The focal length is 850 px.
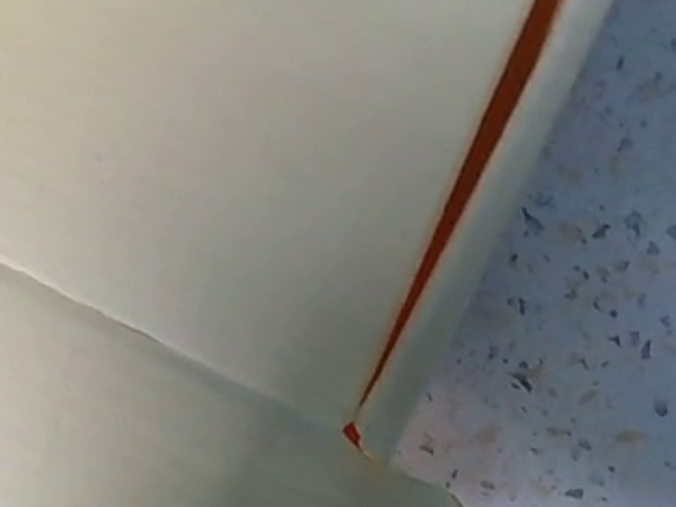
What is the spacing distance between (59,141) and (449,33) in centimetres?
5.4

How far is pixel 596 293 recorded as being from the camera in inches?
5.38

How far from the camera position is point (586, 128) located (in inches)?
5.37

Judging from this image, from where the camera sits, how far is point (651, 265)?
0.442ft

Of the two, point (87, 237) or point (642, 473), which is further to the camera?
point (642, 473)

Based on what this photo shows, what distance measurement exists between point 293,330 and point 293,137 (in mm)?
25

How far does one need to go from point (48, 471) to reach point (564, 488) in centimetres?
8.0

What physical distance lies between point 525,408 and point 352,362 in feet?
0.130

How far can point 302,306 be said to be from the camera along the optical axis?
4.42 inches

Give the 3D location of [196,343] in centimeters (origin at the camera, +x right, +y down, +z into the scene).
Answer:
(-1.9, 1.2, 11.5)

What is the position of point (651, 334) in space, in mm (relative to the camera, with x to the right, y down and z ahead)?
(48, 13, 135)

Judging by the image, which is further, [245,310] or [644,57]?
[644,57]

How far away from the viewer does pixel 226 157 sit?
0.111m

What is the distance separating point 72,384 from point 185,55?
1.91 inches

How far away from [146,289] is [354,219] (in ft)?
0.099

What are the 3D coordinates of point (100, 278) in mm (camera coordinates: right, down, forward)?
(-33, 3, 115)

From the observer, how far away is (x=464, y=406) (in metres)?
0.141

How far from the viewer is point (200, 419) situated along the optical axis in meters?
0.116

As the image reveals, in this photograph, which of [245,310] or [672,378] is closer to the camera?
[245,310]

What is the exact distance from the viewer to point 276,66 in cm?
10.9

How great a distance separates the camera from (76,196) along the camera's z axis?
115mm
